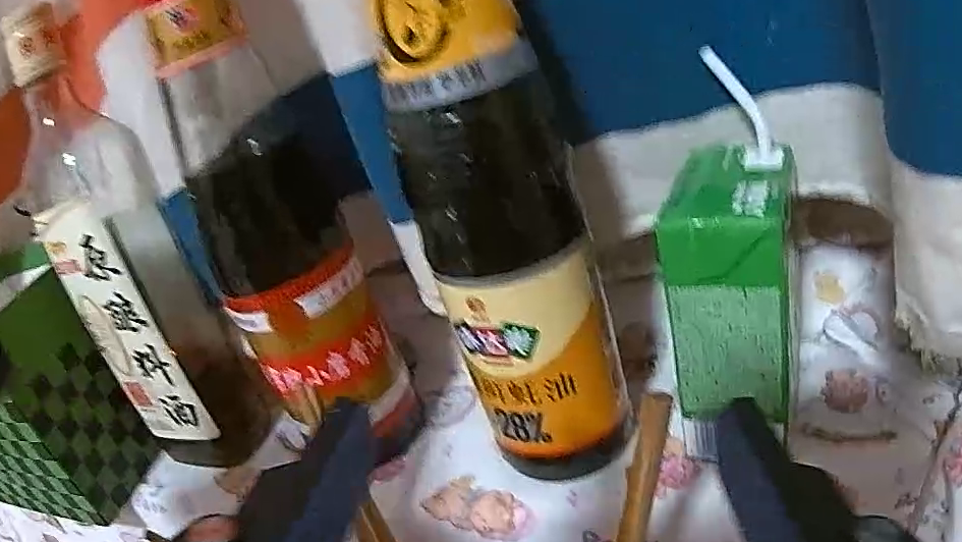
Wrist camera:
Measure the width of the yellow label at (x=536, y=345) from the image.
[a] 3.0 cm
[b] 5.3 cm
b
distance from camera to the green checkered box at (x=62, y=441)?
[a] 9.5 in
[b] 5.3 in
a
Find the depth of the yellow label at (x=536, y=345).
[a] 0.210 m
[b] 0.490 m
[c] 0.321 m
a
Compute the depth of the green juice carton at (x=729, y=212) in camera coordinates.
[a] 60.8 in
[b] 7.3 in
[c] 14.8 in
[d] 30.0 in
b
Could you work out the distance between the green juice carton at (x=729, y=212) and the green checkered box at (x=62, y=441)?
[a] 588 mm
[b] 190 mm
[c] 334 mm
c
